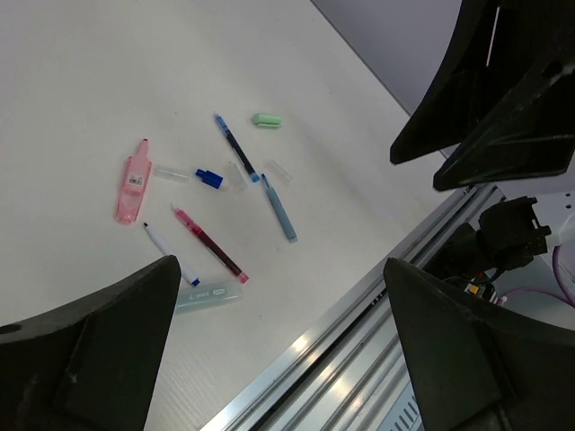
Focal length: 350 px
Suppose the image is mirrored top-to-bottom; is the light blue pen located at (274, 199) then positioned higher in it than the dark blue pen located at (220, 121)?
Yes.
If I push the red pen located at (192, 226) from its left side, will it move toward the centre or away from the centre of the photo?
Toward the centre.
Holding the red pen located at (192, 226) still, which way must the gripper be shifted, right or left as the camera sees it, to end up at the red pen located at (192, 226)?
Left.
